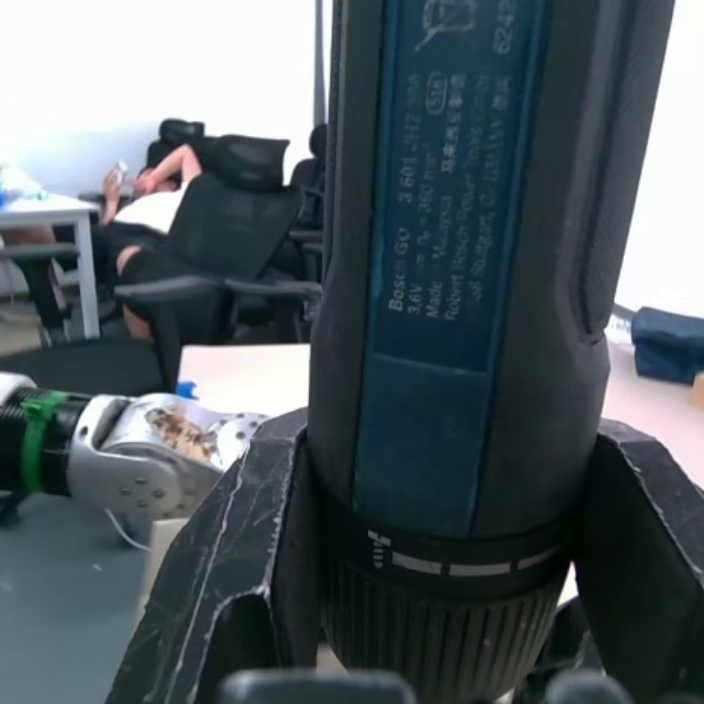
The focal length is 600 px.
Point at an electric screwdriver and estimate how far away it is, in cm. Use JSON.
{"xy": [488, 127], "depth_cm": 5.7}
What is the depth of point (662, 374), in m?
0.698
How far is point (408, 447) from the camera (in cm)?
6.7
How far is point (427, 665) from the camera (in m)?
0.080
